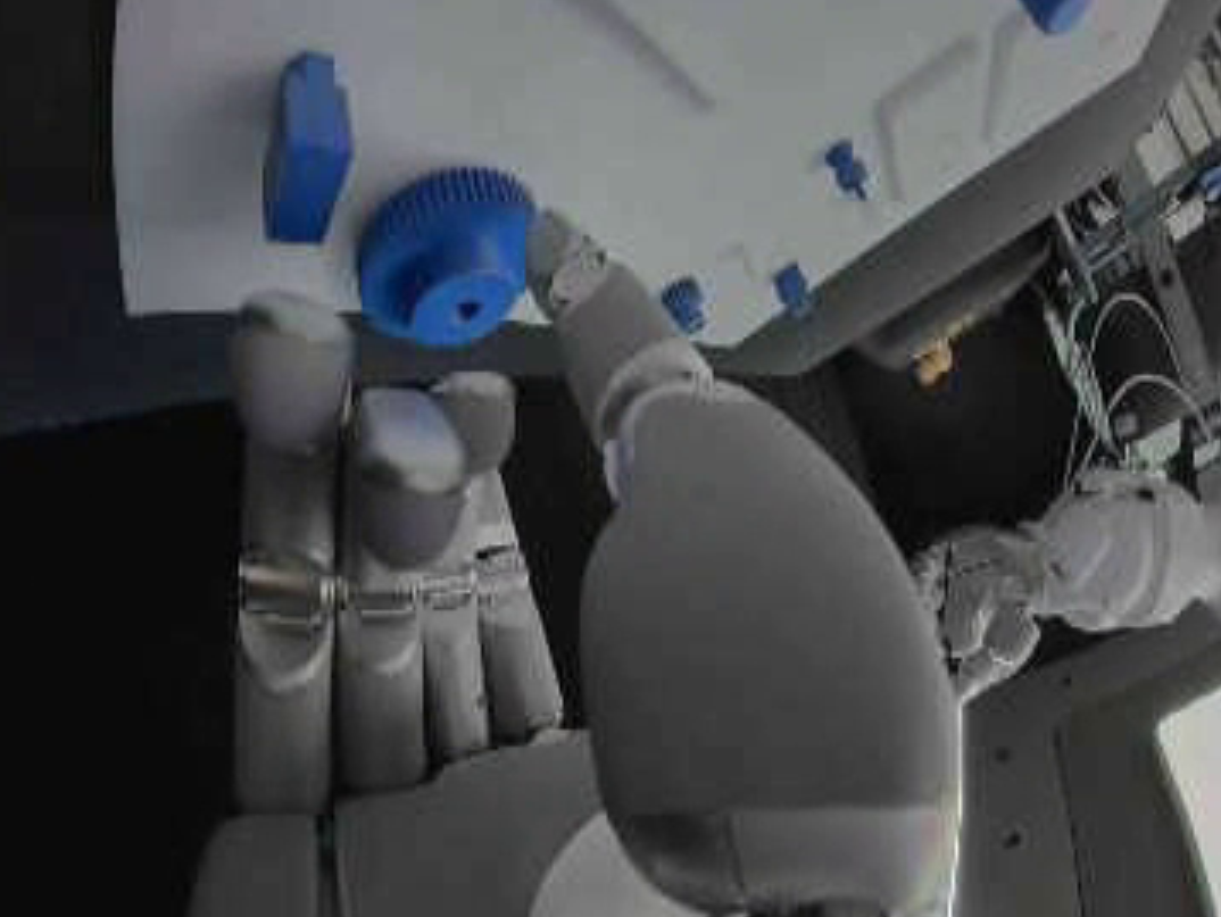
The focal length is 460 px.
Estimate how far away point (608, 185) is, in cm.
14.4
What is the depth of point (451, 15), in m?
0.076
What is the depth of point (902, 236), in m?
0.297
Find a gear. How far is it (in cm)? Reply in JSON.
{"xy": [448, 253], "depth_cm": 11.8}
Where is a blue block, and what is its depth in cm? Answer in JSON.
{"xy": [308, 144], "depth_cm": 6.4}
